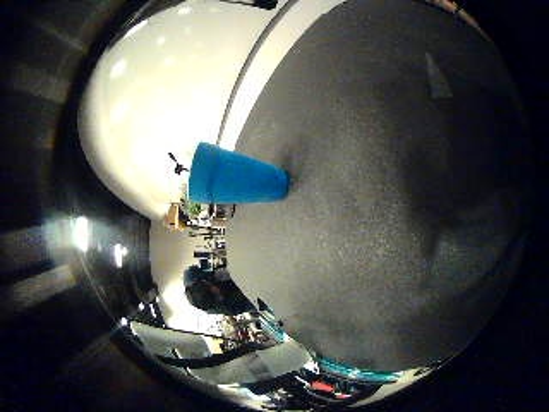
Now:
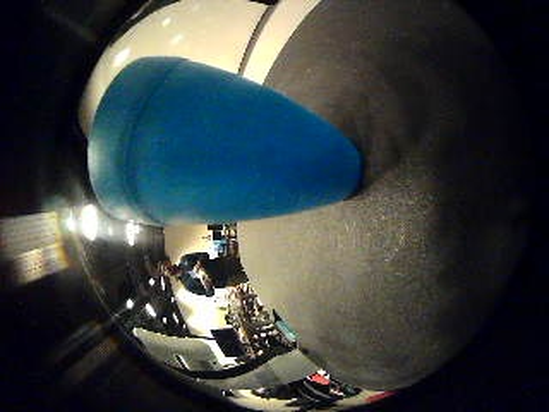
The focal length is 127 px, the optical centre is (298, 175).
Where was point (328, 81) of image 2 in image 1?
[280, 134]
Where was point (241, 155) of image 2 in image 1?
[236, 178]
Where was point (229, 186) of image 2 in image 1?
[233, 186]
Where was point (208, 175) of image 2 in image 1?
[229, 183]
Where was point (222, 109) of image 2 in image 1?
[232, 167]
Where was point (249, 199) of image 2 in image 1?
[238, 190]
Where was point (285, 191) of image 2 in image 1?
[249, 189]
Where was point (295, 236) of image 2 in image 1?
[265, 227]
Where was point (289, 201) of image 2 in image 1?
[250, 193]
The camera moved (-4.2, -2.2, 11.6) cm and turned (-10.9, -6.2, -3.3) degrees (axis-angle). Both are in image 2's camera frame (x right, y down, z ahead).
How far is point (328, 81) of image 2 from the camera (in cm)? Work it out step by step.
Match in image 1: (280, 134)
Lens distortion: too large to triangulate
Depth ~ 13.8 cm
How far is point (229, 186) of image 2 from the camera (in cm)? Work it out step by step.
Match in image 1: (233, 186)
Lens distortion: too large to triangulate
Depth ~ 3.4 cm
